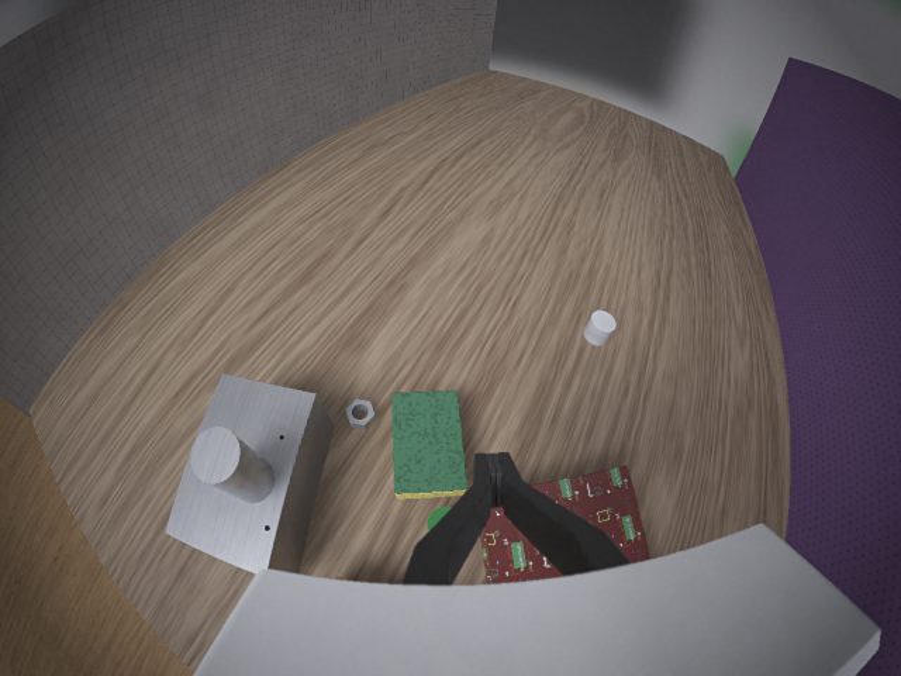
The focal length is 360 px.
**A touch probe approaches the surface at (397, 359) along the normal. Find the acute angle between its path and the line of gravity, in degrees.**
0°

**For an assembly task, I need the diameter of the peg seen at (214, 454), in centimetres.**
3.8 centimetres

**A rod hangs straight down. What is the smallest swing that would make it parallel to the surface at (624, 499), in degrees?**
90°

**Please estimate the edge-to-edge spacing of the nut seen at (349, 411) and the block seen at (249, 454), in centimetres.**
1.6 centimetres

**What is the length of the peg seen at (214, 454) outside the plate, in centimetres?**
6.1 centimetres

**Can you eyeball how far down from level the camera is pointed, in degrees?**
54°

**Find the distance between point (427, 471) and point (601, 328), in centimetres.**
25.6 centimetres

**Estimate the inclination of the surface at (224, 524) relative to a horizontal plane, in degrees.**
0°

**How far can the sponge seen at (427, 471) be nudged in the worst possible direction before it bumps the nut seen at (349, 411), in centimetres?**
1.8 centimetres

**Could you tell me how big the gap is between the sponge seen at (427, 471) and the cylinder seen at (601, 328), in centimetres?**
18.6 centimetres

